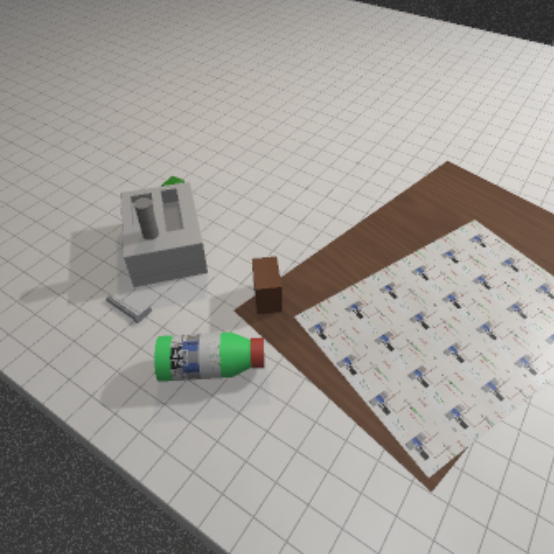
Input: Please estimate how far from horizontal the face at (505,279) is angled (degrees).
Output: 0
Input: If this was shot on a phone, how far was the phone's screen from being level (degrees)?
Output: 42
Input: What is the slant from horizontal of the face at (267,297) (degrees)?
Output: 89
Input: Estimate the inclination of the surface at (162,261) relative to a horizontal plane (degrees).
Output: 90
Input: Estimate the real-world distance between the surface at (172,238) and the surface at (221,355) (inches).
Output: 7
